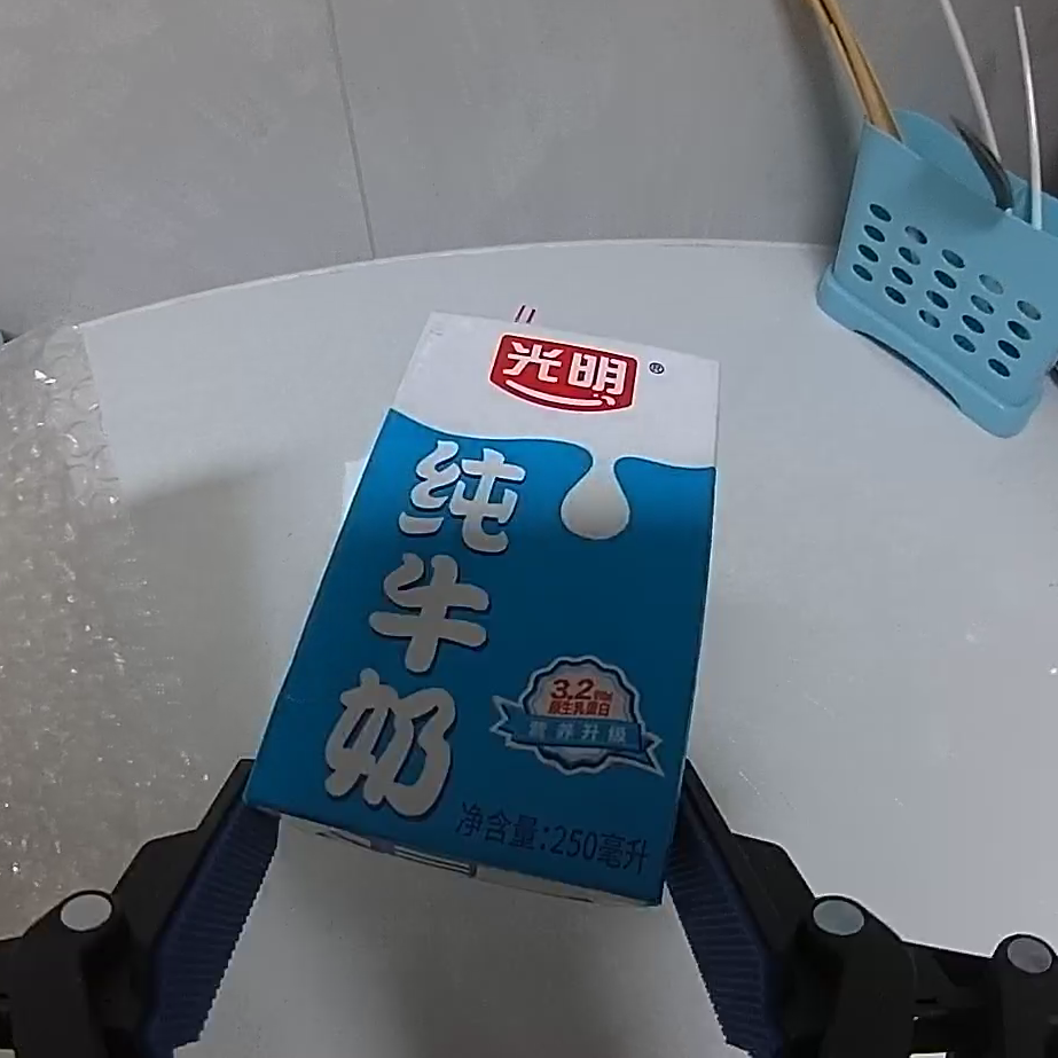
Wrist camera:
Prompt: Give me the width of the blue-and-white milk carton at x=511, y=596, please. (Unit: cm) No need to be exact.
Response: 6 centimeters

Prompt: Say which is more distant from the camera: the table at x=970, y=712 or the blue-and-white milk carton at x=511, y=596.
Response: the table

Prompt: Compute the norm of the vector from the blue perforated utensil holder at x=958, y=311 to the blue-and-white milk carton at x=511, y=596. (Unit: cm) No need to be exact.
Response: 36 centimeters

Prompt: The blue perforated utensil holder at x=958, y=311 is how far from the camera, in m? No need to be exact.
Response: 0.30 meters

